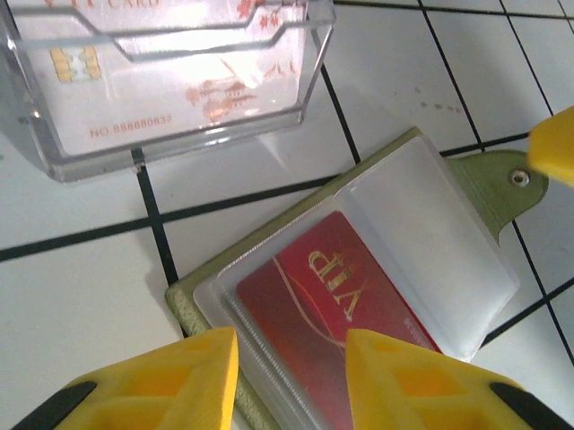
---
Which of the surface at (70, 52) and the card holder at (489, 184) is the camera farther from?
The card holder at (489, 184)
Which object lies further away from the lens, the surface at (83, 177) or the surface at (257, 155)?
The surface at (257, 155)
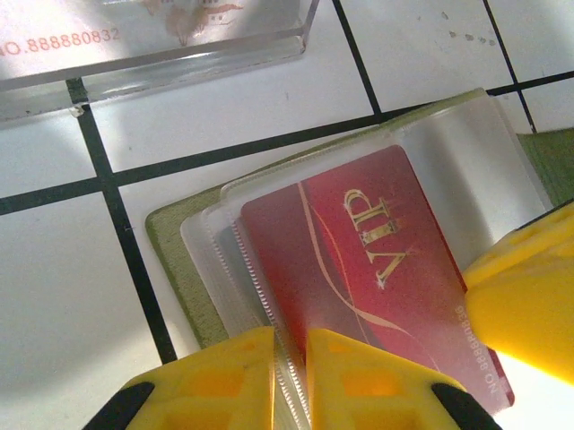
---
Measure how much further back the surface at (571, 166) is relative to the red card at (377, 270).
8.1 centimeters
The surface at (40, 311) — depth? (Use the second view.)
8.2 centimeters
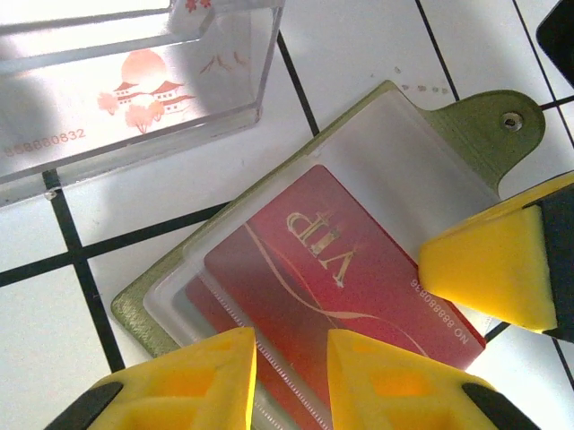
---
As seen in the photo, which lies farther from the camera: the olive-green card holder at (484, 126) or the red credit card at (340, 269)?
The olive-green card holder
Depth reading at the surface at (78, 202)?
11.0 centimeters
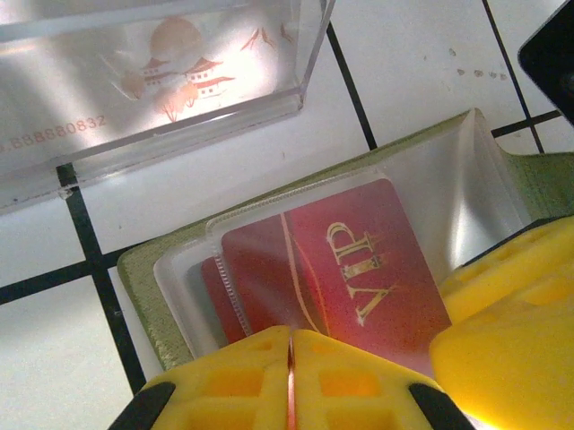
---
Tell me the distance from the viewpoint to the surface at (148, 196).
10.0 centimeters
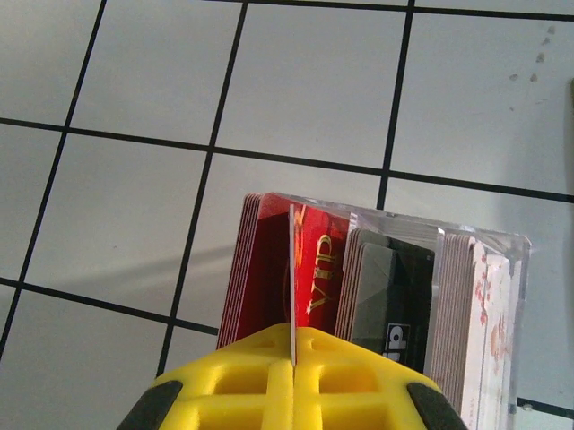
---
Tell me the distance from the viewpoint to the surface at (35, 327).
20.5 centimeters
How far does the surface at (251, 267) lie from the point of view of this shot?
11.7 centimeters
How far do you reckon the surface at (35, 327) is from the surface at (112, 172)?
10.1 centimeters
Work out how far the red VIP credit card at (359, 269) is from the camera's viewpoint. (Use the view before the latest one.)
10.3 centimeters
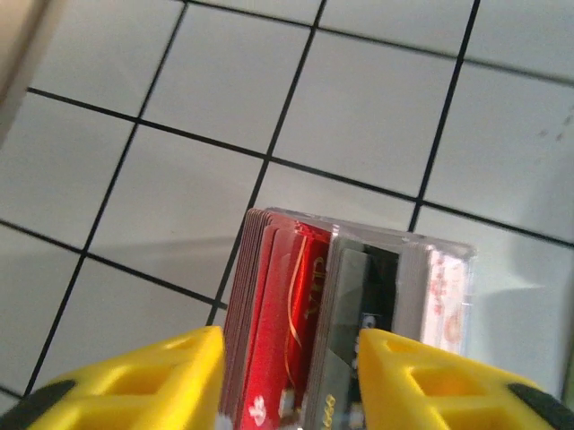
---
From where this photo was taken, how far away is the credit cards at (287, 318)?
15.4 centimeters
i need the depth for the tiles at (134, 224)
23.9 centimeters
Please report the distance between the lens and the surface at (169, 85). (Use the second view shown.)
10.5 centimeters
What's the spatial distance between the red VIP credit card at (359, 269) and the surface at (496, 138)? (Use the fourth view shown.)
11.0 centimeters
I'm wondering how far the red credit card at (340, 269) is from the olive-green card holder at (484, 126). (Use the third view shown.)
13.9 centimeters
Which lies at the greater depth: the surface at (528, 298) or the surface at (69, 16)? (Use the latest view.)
The surface at (69, 16)
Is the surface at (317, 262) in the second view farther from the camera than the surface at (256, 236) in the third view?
No
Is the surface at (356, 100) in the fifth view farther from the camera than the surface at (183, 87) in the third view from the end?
Yes
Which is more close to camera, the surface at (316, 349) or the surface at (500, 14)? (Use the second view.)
The surface at (316, 349)
